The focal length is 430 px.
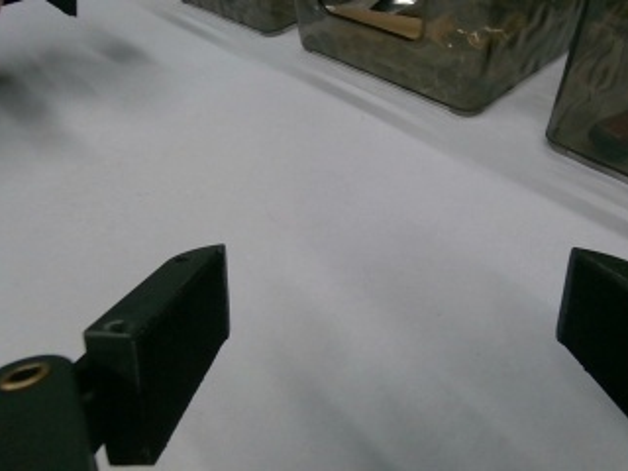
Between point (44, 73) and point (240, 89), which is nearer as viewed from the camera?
point (240, 89)

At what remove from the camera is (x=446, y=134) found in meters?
0.212

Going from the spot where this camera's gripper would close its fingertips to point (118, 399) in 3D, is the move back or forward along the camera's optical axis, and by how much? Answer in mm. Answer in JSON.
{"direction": "back", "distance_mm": 44}

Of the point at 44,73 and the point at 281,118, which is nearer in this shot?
the point at 281,118

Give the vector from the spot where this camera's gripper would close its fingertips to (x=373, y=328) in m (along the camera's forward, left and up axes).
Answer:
(0.036, -0.002, -0.024)

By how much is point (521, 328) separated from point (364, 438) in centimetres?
6.3

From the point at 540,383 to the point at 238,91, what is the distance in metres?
0.235

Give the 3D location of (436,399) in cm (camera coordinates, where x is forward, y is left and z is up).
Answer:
(12.7, -3.8, -5.0)

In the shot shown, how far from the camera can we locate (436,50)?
0.687 feet

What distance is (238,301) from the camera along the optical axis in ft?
0.541

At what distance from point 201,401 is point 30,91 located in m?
0.290

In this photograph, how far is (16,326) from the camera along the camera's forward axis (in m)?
0.174

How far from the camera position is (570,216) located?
0.165m

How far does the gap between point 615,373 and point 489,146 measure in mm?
146

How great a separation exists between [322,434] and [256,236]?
8.8 centimetres

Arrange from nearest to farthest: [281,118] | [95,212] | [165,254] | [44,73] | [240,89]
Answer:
[165,254] < [95,212] < [281,118] < [240,89] < [44,73]

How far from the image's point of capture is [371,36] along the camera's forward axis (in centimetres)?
24.1

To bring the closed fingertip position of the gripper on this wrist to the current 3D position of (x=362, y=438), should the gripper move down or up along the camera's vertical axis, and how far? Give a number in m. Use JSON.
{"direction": "down", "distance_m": 0.051}

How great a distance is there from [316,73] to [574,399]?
232 millimetres

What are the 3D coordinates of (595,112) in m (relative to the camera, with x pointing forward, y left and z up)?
(0.167, -0.117, 0.051)

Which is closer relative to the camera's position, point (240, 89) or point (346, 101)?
point (346, 101)

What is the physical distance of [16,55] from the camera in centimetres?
37.1

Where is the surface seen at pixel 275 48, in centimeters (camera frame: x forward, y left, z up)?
(31.1, 2.7, 13.6)

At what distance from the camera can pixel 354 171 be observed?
20.4 cm

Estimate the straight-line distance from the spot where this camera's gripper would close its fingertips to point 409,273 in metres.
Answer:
0.052

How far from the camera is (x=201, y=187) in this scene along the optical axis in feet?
0.706

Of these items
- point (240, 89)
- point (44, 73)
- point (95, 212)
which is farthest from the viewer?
point (44, 73)
